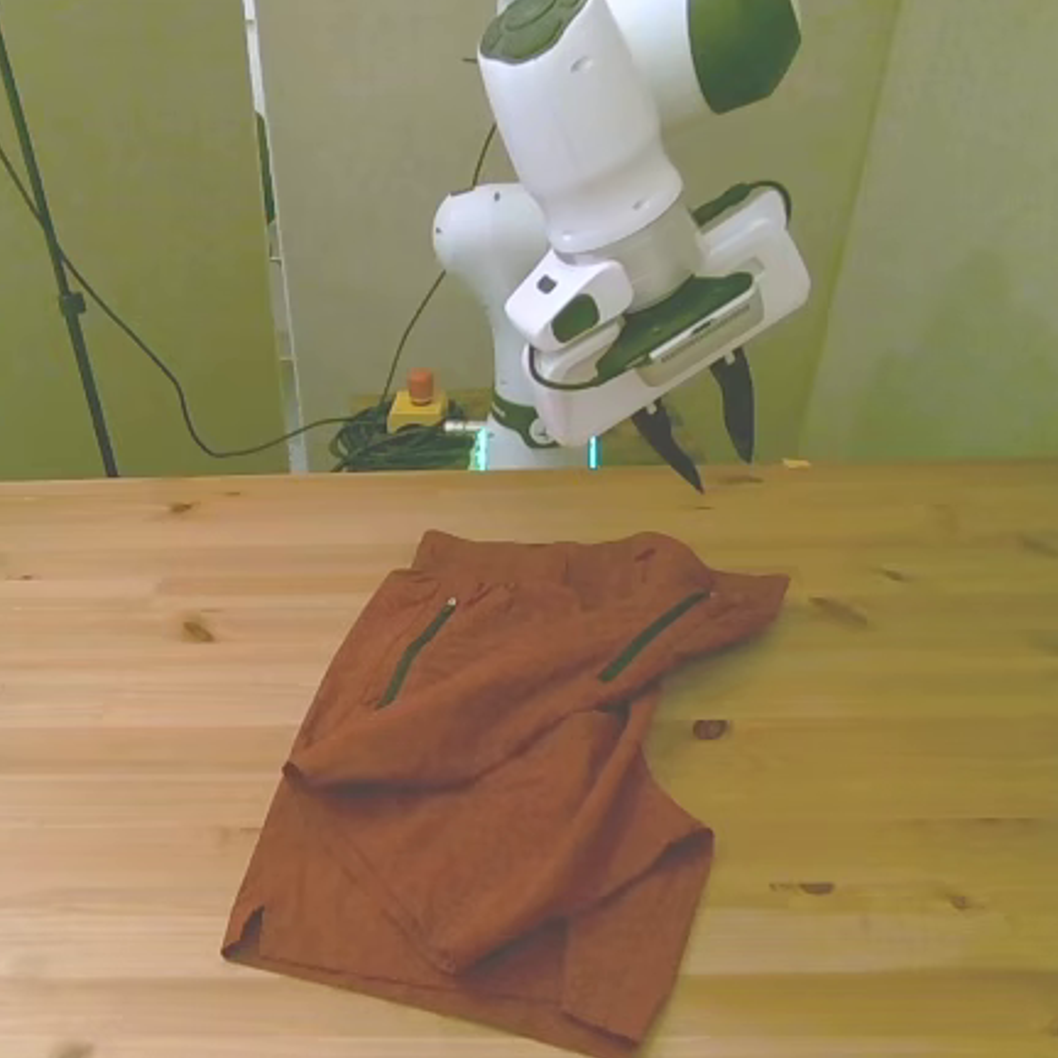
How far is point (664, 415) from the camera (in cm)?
67.5
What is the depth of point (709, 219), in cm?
61.7
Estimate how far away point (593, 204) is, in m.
0.56
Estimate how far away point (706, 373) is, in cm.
68.3
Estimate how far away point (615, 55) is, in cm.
52.6
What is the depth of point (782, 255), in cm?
62.8
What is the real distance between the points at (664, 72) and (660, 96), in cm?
1.4
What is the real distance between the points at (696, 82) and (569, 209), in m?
0.11
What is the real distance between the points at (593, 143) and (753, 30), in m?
0.12
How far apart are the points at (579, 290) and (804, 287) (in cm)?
16.6
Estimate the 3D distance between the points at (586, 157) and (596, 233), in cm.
4.7
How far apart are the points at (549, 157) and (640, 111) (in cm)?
5.6
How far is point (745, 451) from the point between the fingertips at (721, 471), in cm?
2.5
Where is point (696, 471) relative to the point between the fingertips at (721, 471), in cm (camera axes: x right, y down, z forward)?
-2.4, 0.1, -1.9
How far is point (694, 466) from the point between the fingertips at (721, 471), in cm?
3.4
